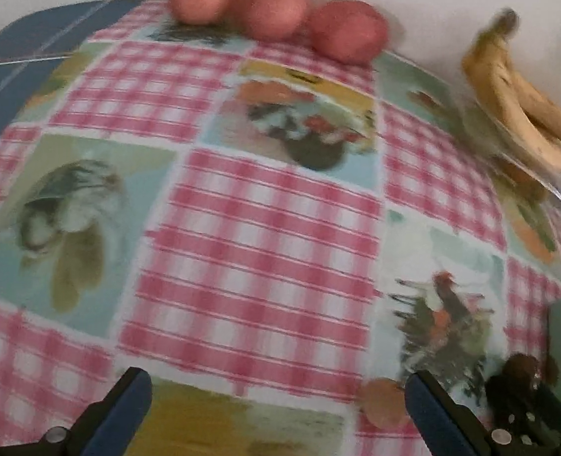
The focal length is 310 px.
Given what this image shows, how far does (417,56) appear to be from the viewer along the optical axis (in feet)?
1.049

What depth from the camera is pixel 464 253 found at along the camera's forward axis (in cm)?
18.7

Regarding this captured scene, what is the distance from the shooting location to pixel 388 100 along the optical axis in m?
0.255

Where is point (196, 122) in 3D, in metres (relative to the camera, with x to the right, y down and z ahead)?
(-0.054, -0.071, 0.187)

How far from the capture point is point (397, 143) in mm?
220

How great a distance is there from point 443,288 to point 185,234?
0.158 meters

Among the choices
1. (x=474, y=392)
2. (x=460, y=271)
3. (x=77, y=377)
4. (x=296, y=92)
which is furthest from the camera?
(x=296, y=92)

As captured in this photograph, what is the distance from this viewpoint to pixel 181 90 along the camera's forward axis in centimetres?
20.0

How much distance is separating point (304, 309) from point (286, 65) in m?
0.209

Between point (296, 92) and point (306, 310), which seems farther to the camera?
point (296, 92)

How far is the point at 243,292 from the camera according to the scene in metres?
0.145

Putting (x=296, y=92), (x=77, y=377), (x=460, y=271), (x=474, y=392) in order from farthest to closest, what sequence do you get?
1. (x=296, y=92)
2. (x=460, y=271)
3. (x=474, y=392)
4. (x=77, y=377)

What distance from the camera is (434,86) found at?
305 mm

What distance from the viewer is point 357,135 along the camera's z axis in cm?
21.2

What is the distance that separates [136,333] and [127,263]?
0.036 metres

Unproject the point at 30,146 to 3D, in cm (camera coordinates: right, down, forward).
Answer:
(-17.5, -6.8, 15.8)

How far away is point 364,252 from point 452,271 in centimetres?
6.8

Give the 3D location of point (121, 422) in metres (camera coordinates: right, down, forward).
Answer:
(-0.048, 0.056, 0.068)

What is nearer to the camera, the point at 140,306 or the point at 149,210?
the point at 140,306

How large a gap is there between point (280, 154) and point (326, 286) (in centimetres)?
8.6

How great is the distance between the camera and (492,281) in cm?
18.4

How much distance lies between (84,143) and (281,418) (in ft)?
0.660

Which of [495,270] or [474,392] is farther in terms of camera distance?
[495,270]
